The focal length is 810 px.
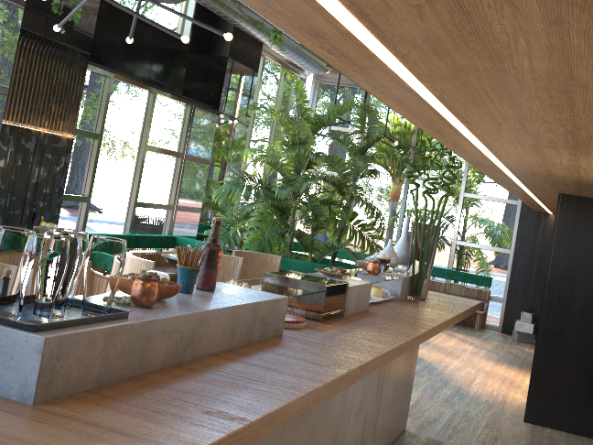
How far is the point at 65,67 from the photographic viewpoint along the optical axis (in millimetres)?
7522

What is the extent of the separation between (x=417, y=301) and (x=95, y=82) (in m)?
4.88

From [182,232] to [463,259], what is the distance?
525 cm

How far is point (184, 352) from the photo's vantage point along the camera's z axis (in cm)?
249

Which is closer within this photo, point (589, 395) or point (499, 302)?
point (589, 395)

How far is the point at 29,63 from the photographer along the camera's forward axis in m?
7.06

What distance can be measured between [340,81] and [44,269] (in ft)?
42.4

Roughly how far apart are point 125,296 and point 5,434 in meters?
0.88

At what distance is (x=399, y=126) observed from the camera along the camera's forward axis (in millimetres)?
14139

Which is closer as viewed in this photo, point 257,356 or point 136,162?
point 257,356

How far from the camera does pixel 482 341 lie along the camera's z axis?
1193cm

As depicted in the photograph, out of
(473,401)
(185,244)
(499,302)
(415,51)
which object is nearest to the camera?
(415,51)

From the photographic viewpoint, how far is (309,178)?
33.8 feet

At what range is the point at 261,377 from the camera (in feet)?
8.12

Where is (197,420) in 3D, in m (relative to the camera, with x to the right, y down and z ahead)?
(-0.23, 0.46, 1.93)

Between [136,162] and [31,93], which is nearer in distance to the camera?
[31,93]

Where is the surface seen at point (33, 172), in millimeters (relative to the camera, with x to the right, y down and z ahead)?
(-2380, -457, 7390)

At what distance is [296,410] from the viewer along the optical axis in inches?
90.5

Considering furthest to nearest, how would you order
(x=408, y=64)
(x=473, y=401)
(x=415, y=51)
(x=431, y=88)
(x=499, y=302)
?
(x=499, y=302) → (x=473, y=401) → (x=431, y=88) → (x=408, y=64) → (x=415, y=51)

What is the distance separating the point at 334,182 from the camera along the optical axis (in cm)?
1047

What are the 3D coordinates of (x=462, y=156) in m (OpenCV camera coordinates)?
(1.04, -0.42, 5.05)

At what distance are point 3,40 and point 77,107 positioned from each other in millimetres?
1077

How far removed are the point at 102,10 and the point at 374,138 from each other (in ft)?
12.6
